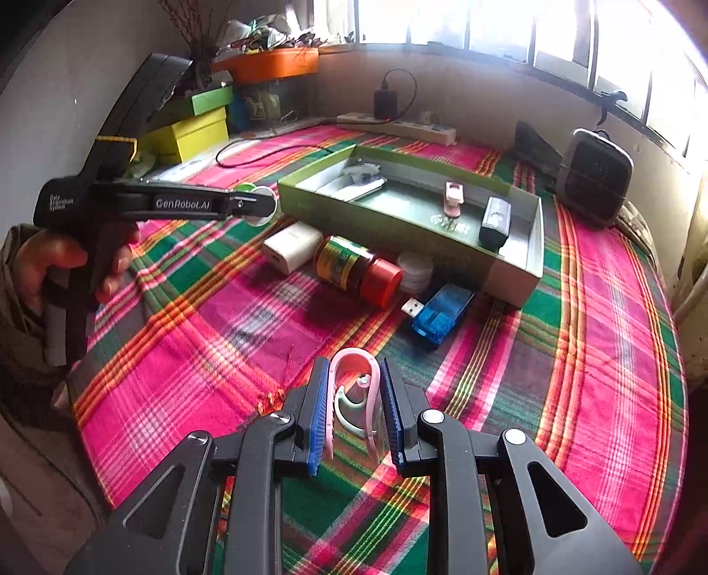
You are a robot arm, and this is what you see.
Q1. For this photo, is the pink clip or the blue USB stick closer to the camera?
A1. The pink clip.

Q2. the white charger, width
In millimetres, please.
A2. About 47 millimetres.

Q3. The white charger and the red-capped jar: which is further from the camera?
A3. The white charger.

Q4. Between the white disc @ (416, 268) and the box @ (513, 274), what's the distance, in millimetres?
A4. About 71 millimetres.

